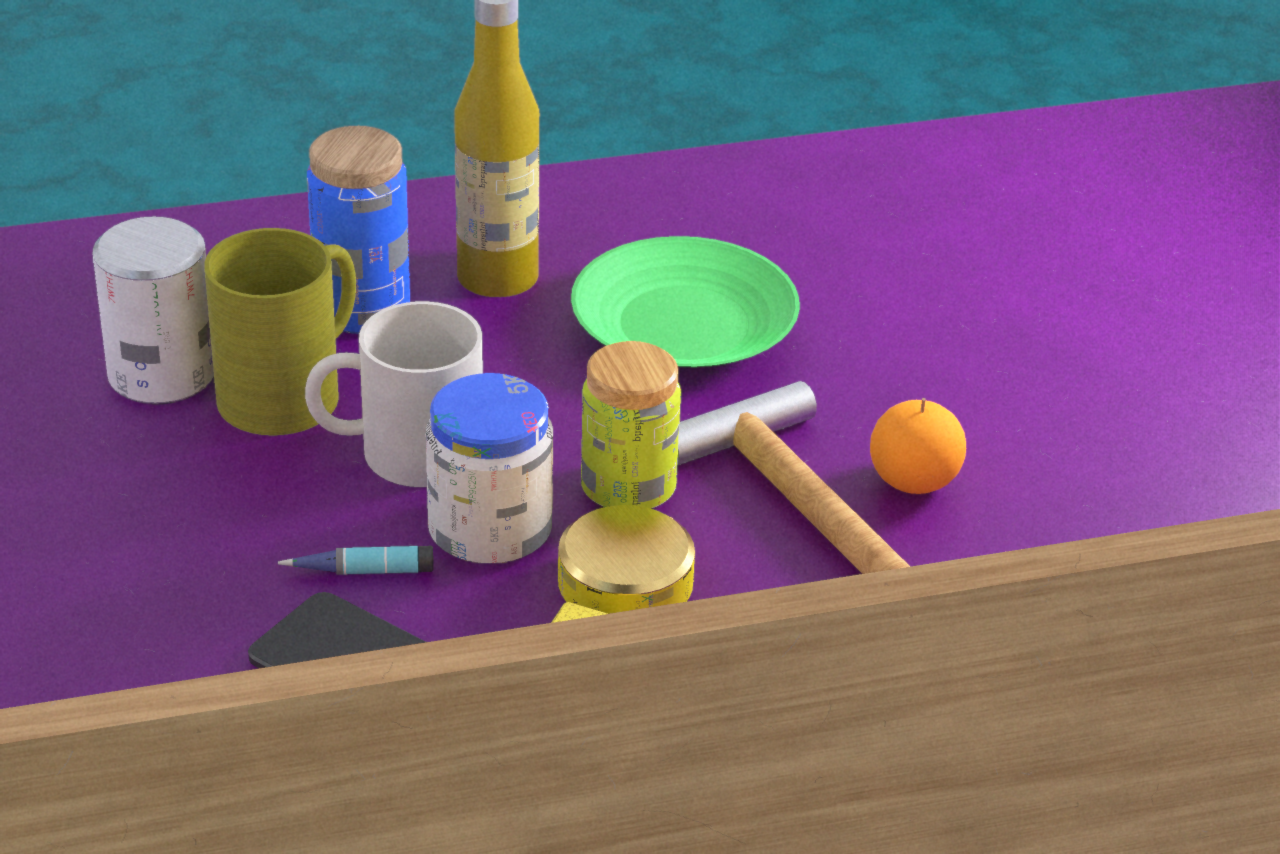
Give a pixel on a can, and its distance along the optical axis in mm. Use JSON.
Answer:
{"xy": [625, 560], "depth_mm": 1559}

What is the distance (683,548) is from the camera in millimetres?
1570

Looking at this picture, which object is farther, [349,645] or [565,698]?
[349,645]

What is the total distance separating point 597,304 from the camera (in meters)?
1.82

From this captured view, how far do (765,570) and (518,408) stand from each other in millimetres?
191

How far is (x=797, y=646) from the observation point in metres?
1.08

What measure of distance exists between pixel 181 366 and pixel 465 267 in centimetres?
23.6

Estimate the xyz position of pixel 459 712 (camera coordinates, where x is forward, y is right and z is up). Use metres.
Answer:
(1.050, -0.075, -0.119)

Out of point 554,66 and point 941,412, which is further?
point 554,66

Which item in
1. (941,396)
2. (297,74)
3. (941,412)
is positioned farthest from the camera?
(297,74)

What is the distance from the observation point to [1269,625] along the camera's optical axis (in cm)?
115.1

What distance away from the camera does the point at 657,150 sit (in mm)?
3816

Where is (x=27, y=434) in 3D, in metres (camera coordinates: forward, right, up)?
(1.698, -0.412, -0.005)

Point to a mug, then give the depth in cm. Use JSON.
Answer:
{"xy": [397, 389], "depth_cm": 162.0}

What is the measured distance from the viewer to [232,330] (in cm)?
166.0

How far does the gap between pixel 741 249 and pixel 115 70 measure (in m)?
2.32

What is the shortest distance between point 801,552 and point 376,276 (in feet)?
1.22

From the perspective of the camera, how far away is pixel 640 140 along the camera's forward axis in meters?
3.84

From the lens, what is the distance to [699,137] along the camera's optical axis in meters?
3.85
